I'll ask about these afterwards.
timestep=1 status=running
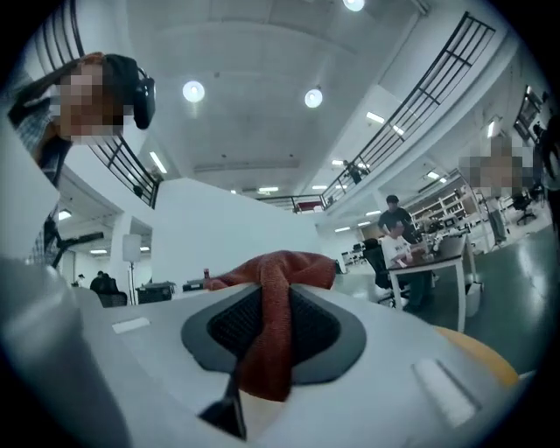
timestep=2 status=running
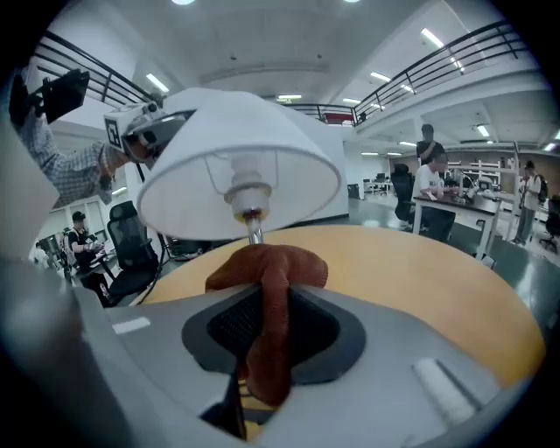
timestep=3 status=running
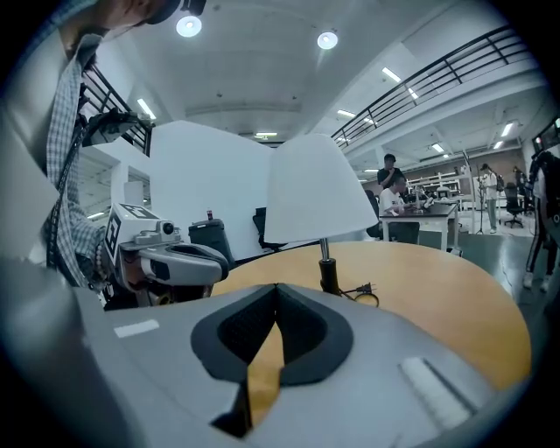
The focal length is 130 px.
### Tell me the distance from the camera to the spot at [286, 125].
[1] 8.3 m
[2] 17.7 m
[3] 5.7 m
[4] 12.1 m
[3] 5.7 m

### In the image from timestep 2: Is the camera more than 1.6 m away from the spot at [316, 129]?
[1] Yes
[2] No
[1] Yes

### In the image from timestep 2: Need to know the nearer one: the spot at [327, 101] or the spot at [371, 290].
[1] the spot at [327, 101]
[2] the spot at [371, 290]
[2] the spot at [371, 290]

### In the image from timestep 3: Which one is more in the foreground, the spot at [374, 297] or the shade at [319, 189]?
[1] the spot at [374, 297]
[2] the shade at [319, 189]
[2] the shade at [319, 189]

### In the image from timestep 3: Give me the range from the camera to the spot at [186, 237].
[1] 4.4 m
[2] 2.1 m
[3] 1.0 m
[2] 2.1 m

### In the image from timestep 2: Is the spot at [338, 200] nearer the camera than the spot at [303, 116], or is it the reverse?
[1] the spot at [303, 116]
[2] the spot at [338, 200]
[1] the spot at [303, 116]

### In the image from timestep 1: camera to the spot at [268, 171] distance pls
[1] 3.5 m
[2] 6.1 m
[2] 6.1 m

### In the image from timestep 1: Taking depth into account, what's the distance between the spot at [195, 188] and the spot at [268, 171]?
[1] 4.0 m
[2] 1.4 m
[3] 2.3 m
[1] 4.0 m

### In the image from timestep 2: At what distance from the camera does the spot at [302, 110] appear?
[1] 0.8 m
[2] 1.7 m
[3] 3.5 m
[3] 3.5 m

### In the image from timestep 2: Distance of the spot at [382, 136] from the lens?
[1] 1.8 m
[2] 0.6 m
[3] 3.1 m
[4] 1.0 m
[3] 3.1 m

